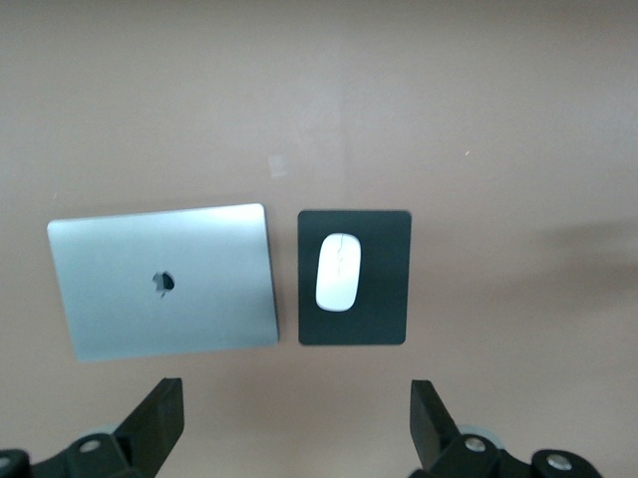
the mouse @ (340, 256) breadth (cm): 6
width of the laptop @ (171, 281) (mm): 212
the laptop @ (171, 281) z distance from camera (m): 0.55
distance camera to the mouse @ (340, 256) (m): 0.56
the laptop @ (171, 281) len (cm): 31
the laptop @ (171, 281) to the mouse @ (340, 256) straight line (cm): 24
